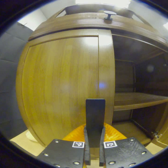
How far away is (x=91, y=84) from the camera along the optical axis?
0.374ft

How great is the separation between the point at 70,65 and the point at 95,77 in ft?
0.158

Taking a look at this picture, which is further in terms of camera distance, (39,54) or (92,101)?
(39,54)

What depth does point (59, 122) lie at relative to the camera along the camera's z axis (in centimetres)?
12.0

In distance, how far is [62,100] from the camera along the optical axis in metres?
0.120

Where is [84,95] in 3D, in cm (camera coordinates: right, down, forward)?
(0.0, 2.1, 11.5)

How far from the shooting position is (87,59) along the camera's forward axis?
116 mm

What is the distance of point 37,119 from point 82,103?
11.8 cm

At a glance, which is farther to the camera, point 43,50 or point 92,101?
point 43,50

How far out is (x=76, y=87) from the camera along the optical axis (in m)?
0.117

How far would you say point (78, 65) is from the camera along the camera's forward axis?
0.387 feet

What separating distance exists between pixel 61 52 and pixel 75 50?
2.7 centimetres

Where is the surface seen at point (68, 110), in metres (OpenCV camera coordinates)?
(-0.027, 0.051, 0.118)

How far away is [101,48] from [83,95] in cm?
9.5

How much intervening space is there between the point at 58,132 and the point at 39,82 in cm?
12.1

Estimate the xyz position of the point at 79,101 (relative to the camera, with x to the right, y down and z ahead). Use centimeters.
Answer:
(-0.8, 3.2, 11.6)

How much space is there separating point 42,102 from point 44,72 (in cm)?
6.5

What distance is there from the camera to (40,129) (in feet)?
0.413

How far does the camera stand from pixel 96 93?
0.112 metres

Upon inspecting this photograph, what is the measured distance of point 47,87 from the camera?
12.4 centimetres
